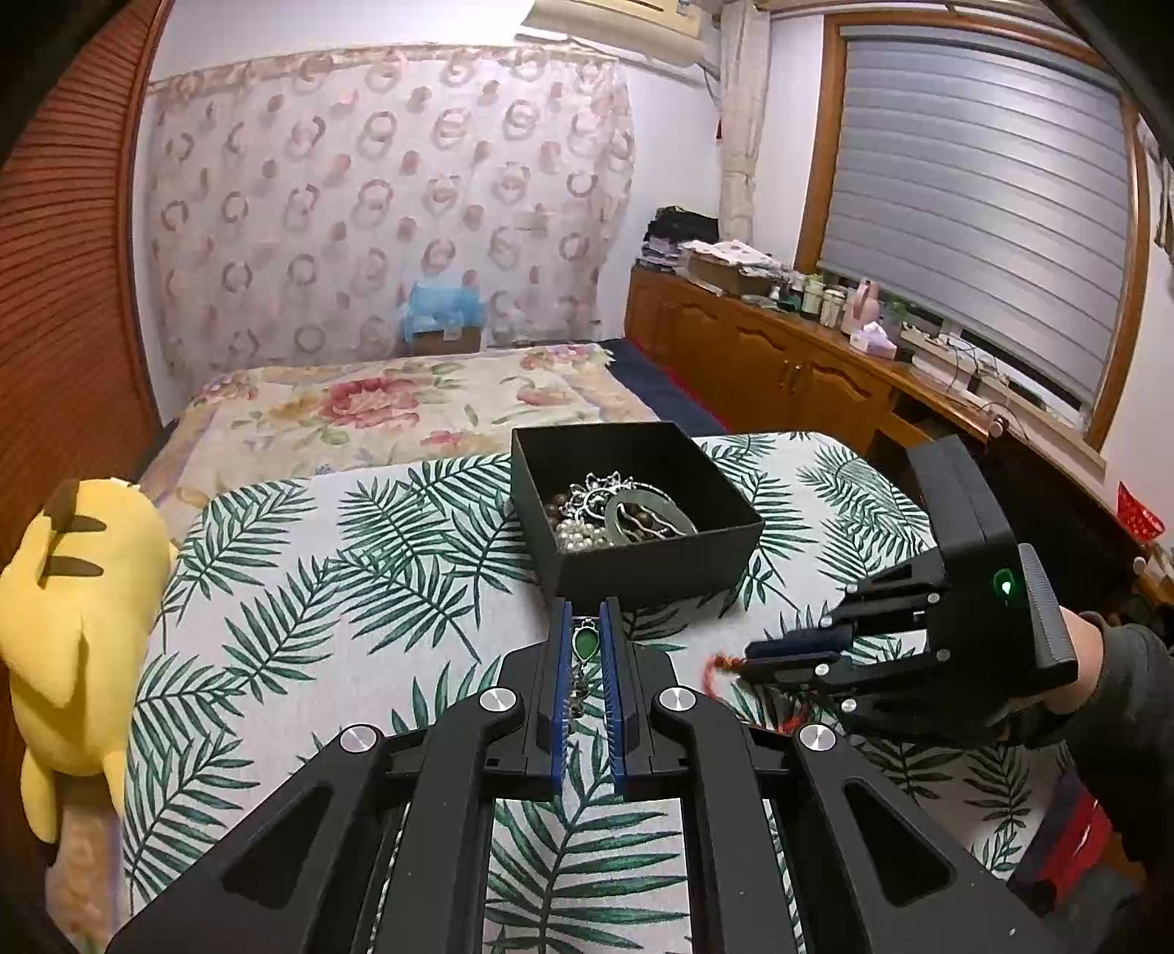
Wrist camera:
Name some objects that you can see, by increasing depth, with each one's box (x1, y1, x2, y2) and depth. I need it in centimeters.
- black box: [511, 423, 763, 615]; 32.2 cm
- tissue box: [849, 322, 897, 359]; 121.8 cm
- pink bottle: [860, 281, 881, 327]; 132.8 cm
- pink bottle: [840, 278, 870, 336]; 139.8 cm
- glass jar: [820, 288, 847, 329]; 148.0 cm
- glass jar: [801, 275, 824, 320]; 159.1 cm
- blue plastic bag: [402, 284, 485, 343]; 184.2 cm

